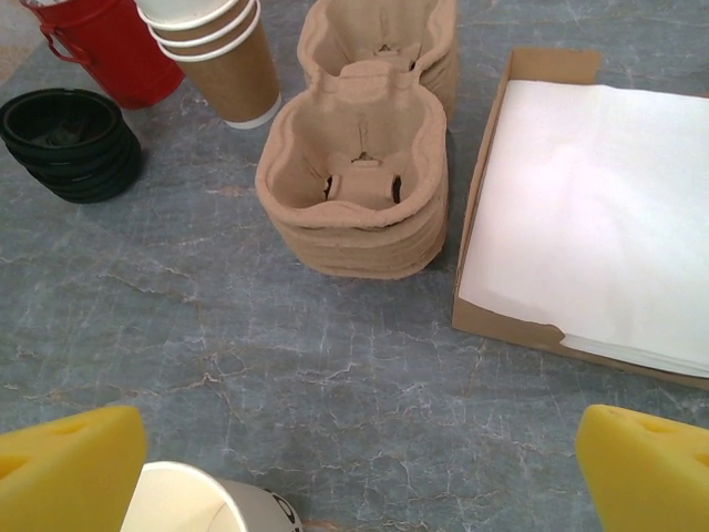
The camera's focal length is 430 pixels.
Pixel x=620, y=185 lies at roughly 282mm from the camera.
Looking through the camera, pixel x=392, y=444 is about 269mm away.
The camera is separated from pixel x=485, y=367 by 280mm.
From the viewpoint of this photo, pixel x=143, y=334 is 337mm away.
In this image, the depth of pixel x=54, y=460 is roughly 68mm.
